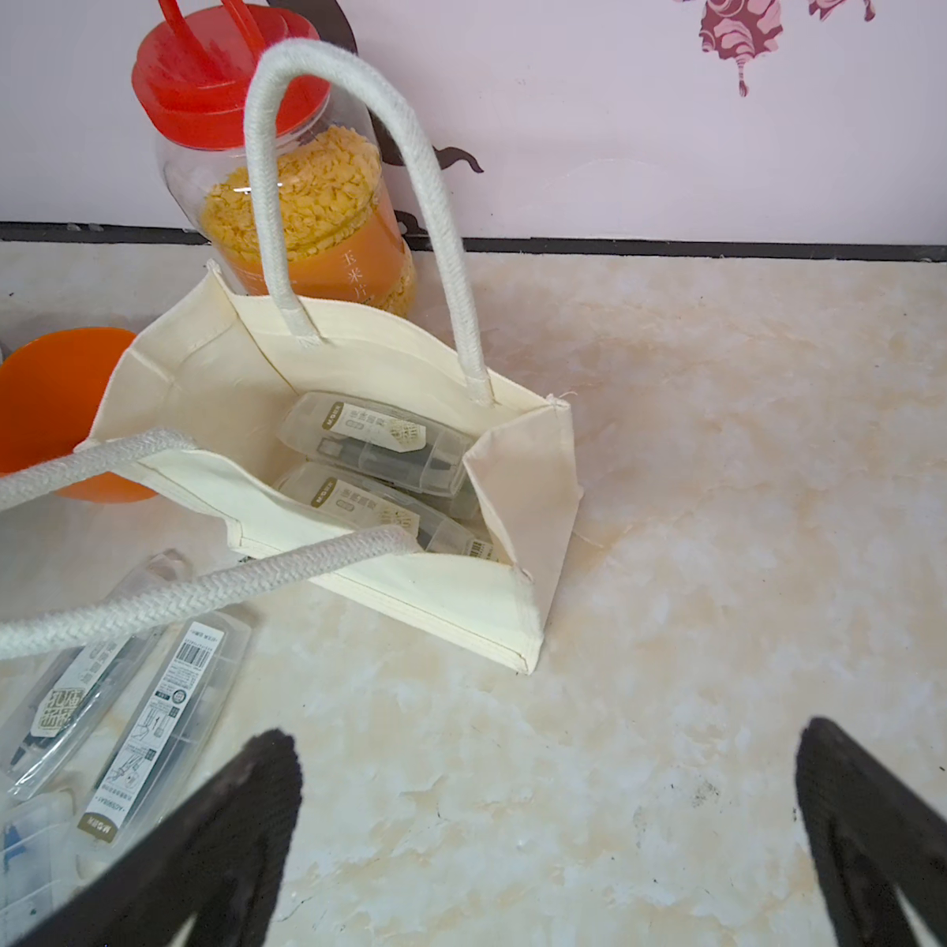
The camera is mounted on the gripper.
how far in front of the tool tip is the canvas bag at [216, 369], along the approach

24.6 centimeters

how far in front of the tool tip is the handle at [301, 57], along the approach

16.5 centimeters

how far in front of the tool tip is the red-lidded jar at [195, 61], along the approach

30.2 centimeters

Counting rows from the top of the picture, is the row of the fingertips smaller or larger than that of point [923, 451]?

Larger

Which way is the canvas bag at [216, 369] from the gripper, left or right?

Left

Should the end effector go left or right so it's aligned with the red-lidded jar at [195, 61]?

Left

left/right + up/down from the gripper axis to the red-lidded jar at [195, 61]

Left: 20.6 centimeters and up: 14.1 centimeters

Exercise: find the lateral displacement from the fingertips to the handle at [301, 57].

Left: 9.0 centimeters

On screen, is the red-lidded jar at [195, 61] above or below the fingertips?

Above

